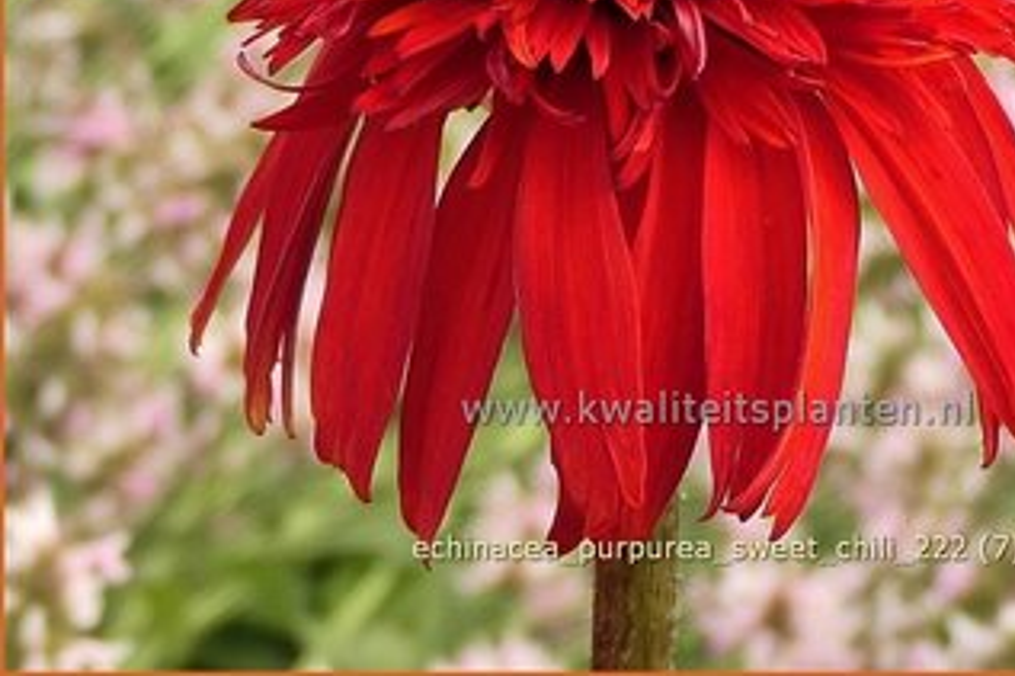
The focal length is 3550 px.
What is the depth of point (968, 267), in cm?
26.0
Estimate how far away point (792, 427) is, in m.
0.251
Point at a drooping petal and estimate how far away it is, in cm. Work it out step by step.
Position in the image: (581, 315)
Endpoints: (558, 120), (606, 533)
Apparent size = √((606 - 558)² + (533 - 120)²) = 416 px
True size ≈ 2.9 cm
Depth = focal length · true size / apparent size = 3550 · 2.9 / 416 = 24.7 cm
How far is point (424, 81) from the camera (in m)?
0.258
